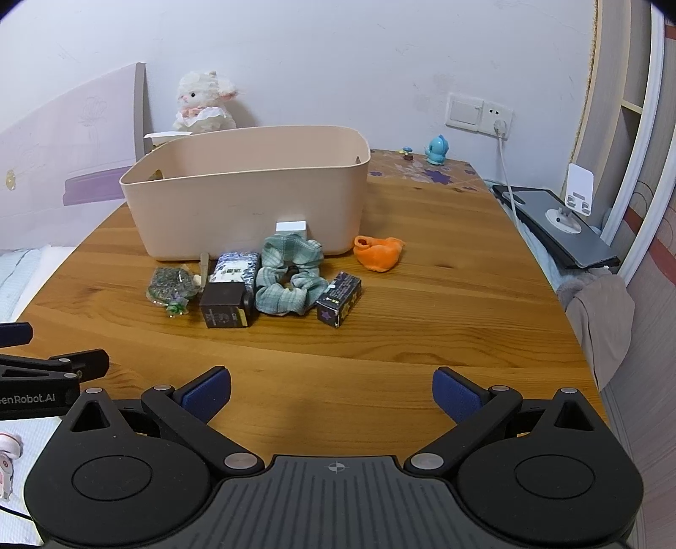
Prompt: From the camera, how far is the grey laptop at pixel x=569, y=243? Answer in cm. Digits only.
Response: 53.4

Prompt: depth from camera for pixel x=286, y=170
Answer in cm. Digits only.
Response: 28.5

Prompt: I need to know: is pixel x=97, y=351 nearer the camera than pixel x=100, y=447 is?
Response: no

Prompt: Let me know the depth of pixel x=577, y=403. Answer in cm. Digits only.
Response: 7.1

Prompt: Depth estimate for pixel x=308, y=213, please. Answer in cm. Digits only.
Response: 32.4

Prompt: Find the depth of pixel x=347, y=381. Answer in cm. Digits only.
Response: 25.9

Prompt: From where this photo was taken, how far away is pixel x=237, y=428? Answer in cm. Digits only.
Response: 22.3

Prompt: What distance is there between pixel x=577, y=403 and the grey laptop at pixel x=569, y=243? Answer in cm. Digits only.
Response: 64.5

